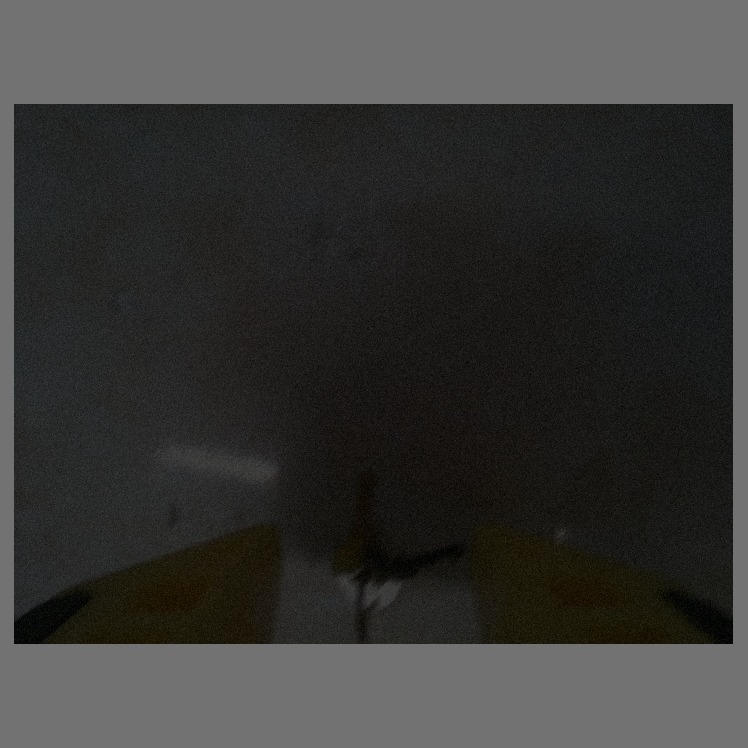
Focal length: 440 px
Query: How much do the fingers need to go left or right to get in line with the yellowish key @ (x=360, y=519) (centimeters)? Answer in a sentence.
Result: The side offset from the fingertips to the yellowish key @ (x=360, y=519) works out to 0.4cm left.
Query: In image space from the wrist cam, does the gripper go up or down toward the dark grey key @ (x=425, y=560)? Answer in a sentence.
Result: To aim directly at the dark grey key @ (x=425, y=560), the end effector must shift, in its own camera frame, down.
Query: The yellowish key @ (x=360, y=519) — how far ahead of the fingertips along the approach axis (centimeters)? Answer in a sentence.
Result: Projected onto the approach axis, the distance from the fingertips to the yellowish key @ (x=360, y=519) comes to 1.1cm.
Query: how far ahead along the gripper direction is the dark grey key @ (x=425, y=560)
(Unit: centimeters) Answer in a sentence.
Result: Ignoring sideways offset, the dark grey key @ (x=425, y=560) is ahead of the fingertips along the gripper's pointing direction by 0.7cm.
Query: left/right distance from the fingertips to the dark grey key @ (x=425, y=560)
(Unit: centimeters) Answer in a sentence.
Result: With respect to the gripper tips, the lateral displacement of the dark grey key @ (x=425, y=560) is 1.2cm right.
